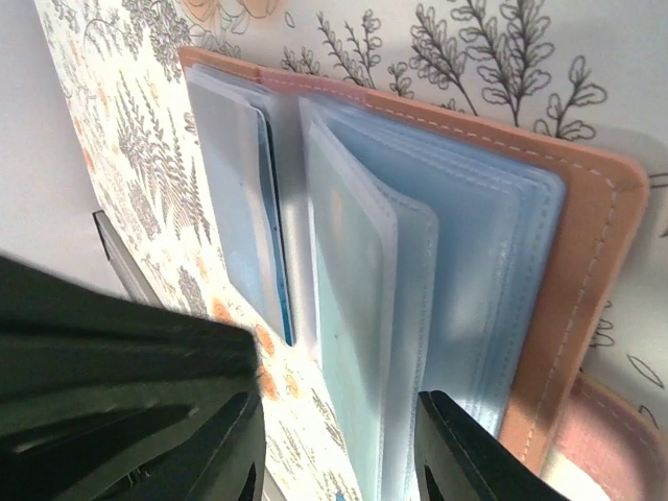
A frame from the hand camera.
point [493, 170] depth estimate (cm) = 7.5
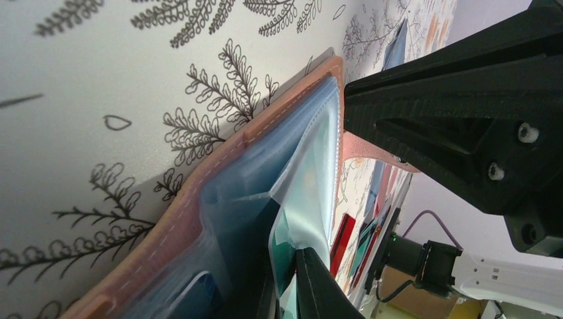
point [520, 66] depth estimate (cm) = 9.1
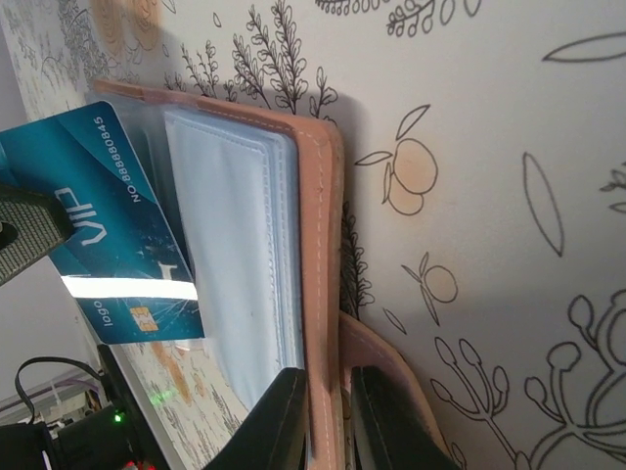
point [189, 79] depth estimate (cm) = 12.6
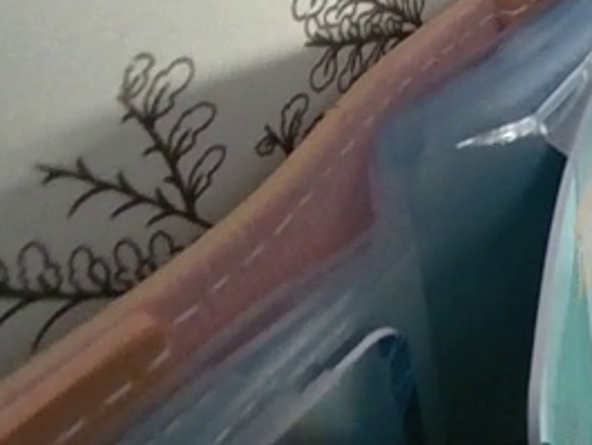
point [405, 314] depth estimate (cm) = 7.8
